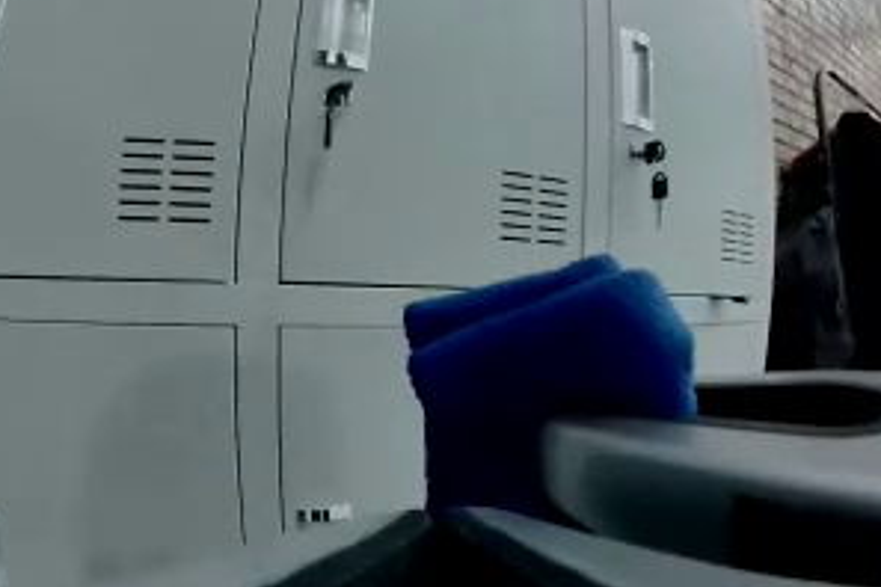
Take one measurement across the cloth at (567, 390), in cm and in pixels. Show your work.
True span ≈ 7.5 cm
Endpoints: (425, 428), (692, 358)
Span in pixels = √((692 − 425)² + (428 − 358)²) = 276 px
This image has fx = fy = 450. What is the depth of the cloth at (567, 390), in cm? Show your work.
Distance = focal length × true span ÷ span in pixels = 450 × 7.5 ÷ 276 = 12.2 cm
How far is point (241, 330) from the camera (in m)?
0.31
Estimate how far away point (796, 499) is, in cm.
5.5
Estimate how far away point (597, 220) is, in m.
0.40
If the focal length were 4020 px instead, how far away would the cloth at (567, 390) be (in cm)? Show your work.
Distance = focal length × true span ÷ span in pixels = 4020 × 7.5 ÷ 276 = 109.2 cm
